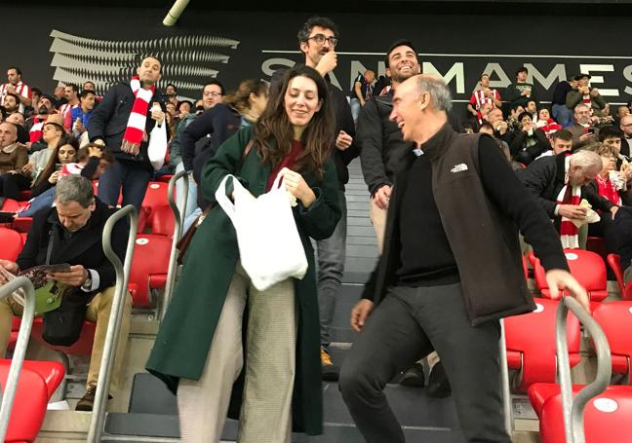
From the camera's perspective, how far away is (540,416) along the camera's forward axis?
2521mm

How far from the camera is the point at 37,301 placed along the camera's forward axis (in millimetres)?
3006

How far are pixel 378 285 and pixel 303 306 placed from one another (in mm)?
251

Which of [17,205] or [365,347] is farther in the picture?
[17,205]

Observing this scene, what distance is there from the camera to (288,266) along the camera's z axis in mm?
2193

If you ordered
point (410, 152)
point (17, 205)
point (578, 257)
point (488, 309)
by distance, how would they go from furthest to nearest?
1. point (17, 205)
2. point (578, 257)
3. point (410, 152)
4. point (488, 309)

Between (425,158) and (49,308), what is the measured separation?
1.65 m

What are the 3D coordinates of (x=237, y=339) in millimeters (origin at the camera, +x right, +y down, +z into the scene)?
(-239, 359, 2307)

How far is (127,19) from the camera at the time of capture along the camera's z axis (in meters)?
13.4

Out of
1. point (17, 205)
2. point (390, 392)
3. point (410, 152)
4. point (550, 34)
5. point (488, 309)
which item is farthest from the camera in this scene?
point (550, 34)

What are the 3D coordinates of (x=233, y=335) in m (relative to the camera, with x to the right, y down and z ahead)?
(-0.25, 0.34, 2.29)

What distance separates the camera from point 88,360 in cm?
346

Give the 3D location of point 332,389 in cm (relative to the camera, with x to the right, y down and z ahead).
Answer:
(6, 67, 303)

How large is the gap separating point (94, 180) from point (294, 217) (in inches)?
130

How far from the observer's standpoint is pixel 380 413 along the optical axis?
2189 millimetres

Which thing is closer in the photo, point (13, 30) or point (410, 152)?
point (410, 152)

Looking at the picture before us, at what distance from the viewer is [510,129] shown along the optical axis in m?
9.36

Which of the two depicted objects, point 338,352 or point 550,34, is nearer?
point 338,352

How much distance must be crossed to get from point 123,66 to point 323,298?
35.9 ft

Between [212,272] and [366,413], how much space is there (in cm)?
61

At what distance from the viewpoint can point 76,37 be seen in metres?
13.3

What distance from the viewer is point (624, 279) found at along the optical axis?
440 cm

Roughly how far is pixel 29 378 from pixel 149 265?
144 centimetres
